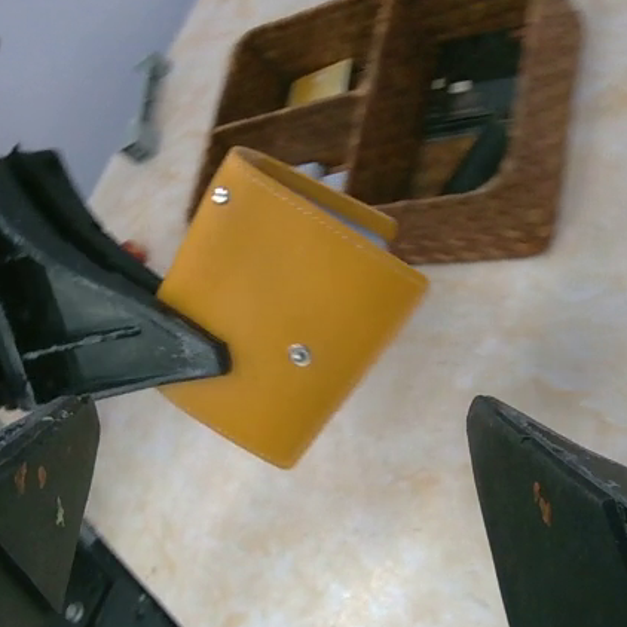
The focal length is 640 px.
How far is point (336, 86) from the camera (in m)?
0.541
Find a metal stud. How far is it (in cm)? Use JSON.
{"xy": [300, 357], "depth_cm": 23.9}
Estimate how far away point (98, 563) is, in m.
0.532
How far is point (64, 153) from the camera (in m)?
0.773
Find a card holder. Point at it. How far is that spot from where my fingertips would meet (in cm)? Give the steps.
Where the fingertips would meet: at (277, 409), depth ≈ 14.9 cm
Card holder: at (283, 278), depth ≈ 22.9 cm
Ahead = object depth − fingertip depth = 22.9 − 14.9 = 8.0 cm
Right of the fingertips ≈ 0.0 cm
Down from the fingertips ≈ -3.5 cm
Total distance = √(ahead² + right² + down²) = √(8.0² + 0.0² + (-3.5)²) = 8.7 cm
